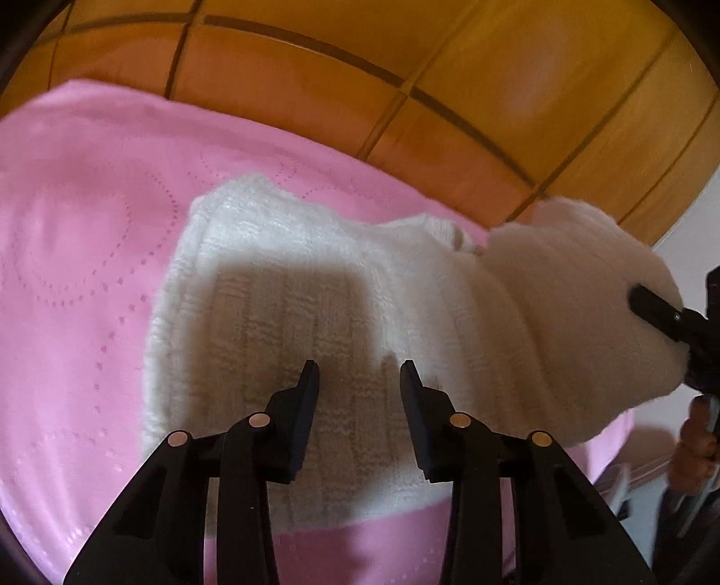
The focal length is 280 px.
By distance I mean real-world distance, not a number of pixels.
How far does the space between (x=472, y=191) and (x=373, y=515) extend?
59.3cm

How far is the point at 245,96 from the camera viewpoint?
34.6 centimetres

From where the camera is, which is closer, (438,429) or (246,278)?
(438,429)

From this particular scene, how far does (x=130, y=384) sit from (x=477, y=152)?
0.60 m

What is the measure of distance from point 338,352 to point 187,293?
9.1cm

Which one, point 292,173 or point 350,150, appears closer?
point 292,173

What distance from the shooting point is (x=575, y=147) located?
1.338 ft

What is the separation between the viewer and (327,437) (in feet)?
0.42

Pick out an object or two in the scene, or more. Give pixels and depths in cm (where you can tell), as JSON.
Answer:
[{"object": "orange wooden panelling", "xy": [472, 90], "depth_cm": 35.3}, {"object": "white knitted sweater", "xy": [288, 315], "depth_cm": 15.2}, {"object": "pink bedspread", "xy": [80, 279]}]

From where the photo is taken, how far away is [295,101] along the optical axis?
37.3 cm

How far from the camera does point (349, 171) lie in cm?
39.0

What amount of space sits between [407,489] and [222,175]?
0.984 feet

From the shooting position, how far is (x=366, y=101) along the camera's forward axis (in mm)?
382

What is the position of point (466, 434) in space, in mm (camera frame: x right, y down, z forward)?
(31, 40, 71)

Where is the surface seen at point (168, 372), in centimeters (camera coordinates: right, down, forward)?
(-8.8, 3.3, 10.2)

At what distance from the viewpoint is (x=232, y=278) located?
0.14 m

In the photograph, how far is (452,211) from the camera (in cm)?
53.7

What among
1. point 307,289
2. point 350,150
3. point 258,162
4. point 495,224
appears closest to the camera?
point 307,289
